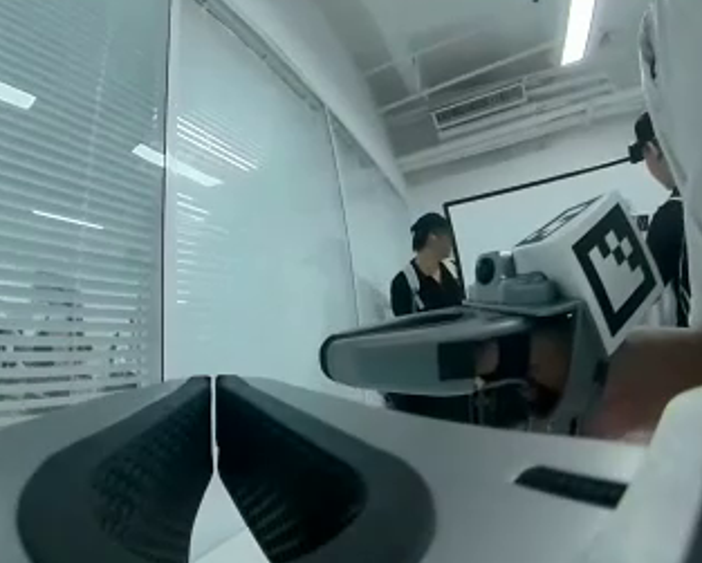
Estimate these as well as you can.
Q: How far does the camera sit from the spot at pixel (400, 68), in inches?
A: 107.8 inches from the camera.
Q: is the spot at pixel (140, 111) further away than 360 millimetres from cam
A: Yes.
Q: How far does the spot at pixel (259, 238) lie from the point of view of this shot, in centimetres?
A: Depth: 87.1 centimetres.
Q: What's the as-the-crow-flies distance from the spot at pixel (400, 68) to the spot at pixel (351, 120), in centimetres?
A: I get 119.2 centimetres.
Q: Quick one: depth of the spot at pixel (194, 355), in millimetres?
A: I'd say 604 millimetres.
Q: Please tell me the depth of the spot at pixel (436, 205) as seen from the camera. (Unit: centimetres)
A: It's about 364.0 centimetres away.
